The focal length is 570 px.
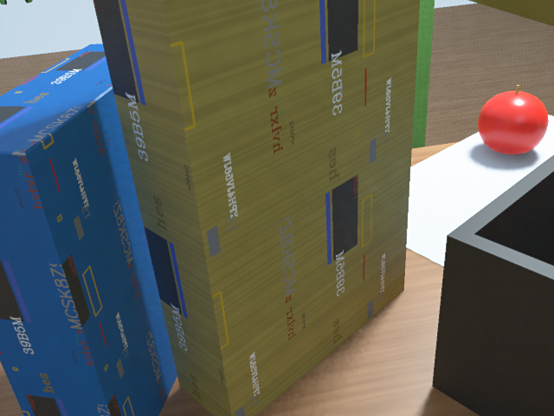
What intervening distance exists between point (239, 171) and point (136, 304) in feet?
0.36

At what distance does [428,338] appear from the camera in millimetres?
419

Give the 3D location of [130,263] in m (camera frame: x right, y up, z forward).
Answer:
(-0.083, -0.031, 0.324)

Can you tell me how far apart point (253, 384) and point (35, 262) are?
15.8 cm

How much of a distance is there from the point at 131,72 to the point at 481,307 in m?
0.22

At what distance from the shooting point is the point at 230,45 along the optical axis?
0.26m

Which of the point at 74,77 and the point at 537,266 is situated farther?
the point at 74,77

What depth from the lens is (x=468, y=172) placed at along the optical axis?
2.062 ft

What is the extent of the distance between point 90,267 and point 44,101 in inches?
3.33

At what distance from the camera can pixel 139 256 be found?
336mm

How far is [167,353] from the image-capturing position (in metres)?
0.38

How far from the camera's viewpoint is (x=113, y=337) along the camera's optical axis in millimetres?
310

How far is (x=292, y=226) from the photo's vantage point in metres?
0.33

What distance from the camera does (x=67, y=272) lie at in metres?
0.26

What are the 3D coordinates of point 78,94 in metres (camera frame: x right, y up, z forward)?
(-0.100, 0.057, 0.288)

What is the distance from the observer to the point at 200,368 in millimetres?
354

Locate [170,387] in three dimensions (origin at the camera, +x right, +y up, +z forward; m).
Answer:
(-0.073, -0.123, 0.391)

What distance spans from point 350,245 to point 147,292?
0.14 metres

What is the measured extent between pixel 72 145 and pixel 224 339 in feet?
0.44
